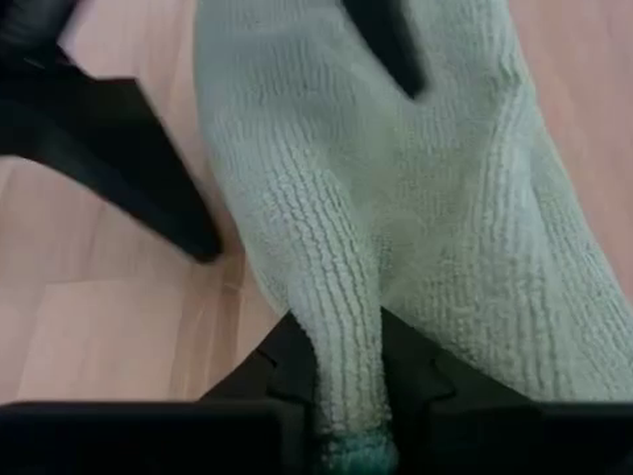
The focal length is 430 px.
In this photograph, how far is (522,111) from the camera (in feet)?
0.47

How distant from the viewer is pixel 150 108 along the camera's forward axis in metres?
0.15

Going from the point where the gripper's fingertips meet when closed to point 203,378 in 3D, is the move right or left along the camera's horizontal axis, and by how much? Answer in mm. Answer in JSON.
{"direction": "left", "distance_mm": 42}

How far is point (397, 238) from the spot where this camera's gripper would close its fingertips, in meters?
0.04

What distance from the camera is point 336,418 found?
0.244 ft

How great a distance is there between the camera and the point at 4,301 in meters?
0.18

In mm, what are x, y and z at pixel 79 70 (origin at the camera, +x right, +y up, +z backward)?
(-79, 56, -137)

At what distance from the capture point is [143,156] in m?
0.13

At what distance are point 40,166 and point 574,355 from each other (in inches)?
9.29

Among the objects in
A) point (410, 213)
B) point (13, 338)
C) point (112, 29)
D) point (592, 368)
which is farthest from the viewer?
point (112, 29)

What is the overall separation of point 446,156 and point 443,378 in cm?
9.1

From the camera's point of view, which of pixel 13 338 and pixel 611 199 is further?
pixel 13 338

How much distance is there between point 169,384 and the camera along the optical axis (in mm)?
144

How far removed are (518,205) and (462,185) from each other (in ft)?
0.06

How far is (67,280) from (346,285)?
142mm

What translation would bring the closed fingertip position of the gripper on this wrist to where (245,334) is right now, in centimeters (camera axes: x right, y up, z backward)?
(-2.7, -1.4, -3.4)

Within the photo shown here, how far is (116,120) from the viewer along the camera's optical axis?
0.13 m

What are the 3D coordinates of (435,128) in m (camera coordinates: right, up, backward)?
(0.039, 0.036, -0.145)

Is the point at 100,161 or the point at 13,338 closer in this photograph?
the point at 100,161

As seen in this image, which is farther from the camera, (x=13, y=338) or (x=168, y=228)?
(x=13, y=338)

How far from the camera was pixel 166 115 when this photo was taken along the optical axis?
19.6cm

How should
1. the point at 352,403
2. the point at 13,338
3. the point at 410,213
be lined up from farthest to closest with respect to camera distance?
the point at 13,338
the point at 410,213
the point at 352,403

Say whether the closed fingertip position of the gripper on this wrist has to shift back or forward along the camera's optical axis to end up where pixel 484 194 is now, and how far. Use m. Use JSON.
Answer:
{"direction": "forward", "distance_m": 0.019}

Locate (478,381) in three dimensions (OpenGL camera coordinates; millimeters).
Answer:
(24, -22, -65)

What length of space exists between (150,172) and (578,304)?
128mm

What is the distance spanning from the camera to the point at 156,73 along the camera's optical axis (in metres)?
0.21

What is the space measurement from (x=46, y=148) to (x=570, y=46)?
173 millimetres
